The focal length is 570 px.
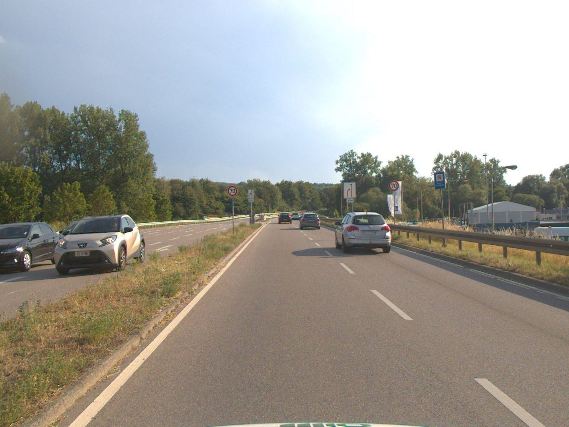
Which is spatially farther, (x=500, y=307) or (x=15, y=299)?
(x=15, y=299)

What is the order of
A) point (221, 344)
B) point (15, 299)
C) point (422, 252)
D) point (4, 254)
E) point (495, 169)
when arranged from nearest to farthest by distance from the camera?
1. point (221, 344)
2. point (15, 299)
3. point (4, 254)
4. point (422, 252)
5. point (495, 169)

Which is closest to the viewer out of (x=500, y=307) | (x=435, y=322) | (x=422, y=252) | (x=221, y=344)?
(x=221, y=344)

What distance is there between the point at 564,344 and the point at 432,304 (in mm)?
3108

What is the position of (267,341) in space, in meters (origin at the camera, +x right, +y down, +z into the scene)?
(-0.21, 1.46, 6.88)

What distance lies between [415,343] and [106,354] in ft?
11.5

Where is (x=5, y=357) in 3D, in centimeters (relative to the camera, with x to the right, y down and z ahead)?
(-273, 134, 569)

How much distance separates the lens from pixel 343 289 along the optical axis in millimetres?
11555

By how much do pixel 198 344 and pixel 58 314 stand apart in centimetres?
219

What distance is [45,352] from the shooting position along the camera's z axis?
581 centimetres

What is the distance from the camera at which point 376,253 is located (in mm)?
21353

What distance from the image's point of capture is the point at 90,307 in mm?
8356

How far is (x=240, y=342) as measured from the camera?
684 centimetres

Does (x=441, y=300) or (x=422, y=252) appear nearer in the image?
(x=441, y=300)

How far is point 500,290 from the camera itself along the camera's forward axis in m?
11.3

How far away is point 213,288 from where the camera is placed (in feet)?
38.7

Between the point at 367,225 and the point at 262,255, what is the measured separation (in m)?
3.86

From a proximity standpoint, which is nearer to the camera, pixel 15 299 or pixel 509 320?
pixel 509 320

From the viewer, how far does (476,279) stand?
13189 mm

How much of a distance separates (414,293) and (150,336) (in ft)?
18.7

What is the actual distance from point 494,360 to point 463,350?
0.50 metres

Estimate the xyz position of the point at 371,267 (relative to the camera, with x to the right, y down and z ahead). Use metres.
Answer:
(2.47, 1.44, 16.26)

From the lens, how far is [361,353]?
20.8 feet
